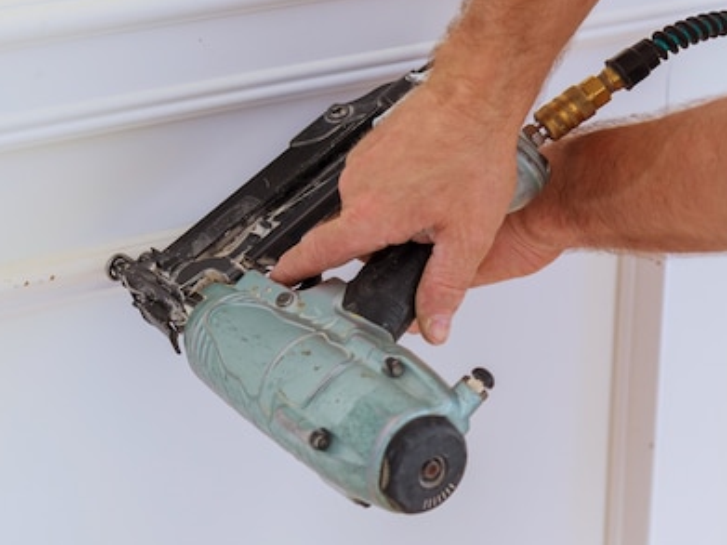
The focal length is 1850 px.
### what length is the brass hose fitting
0.064 metres

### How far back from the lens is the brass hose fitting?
1.083 metres

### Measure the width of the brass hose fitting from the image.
0.021 metres

